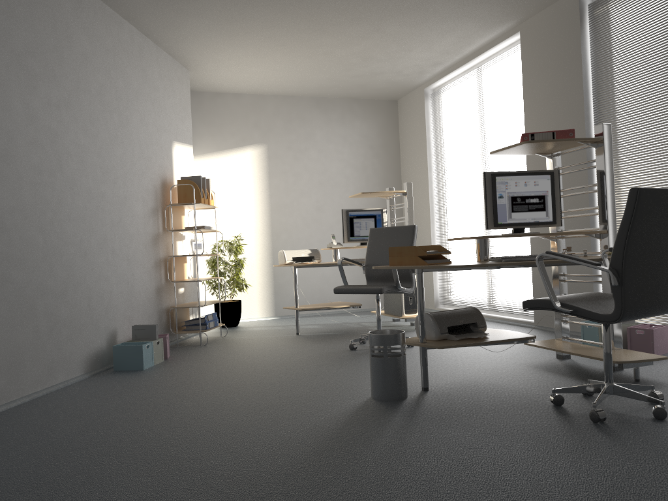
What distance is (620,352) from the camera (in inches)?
139

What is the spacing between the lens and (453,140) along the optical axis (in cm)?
712

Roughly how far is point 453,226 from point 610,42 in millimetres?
3096

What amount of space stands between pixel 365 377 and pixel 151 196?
114 inches

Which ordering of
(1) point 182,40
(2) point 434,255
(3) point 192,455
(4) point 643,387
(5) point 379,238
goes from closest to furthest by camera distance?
(3) point 192,455
(4) point 643,387
(2) point 434,255
(5) point 379,238
(1) point 182,40

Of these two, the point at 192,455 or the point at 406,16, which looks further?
the point at 406,16

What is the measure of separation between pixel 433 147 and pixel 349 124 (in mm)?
1286

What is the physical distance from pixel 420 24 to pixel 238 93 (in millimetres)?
2913

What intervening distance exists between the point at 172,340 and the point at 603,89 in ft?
15.0

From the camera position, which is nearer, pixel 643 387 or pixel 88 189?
pixel 643 387

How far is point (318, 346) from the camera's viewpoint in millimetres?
5177

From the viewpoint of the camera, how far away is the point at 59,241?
404 centimetres

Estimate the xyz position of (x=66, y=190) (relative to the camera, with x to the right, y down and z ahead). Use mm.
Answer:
(-1918, -432, 4143)

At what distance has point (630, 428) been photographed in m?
2.52

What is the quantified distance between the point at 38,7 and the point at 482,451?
3.93 metres

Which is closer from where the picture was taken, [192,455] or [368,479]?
[368,479]

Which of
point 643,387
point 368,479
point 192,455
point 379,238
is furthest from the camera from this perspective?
point 379,238

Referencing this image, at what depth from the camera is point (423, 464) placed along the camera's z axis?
7.27 ft

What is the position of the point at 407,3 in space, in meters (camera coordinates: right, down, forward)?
(0.65, -2.17, 5.08)

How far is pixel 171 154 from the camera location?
19.7ft

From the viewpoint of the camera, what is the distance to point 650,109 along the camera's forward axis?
440cm

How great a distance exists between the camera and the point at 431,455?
7.58ft

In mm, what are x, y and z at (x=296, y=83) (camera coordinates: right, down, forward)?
(-474, -2105, 7305)
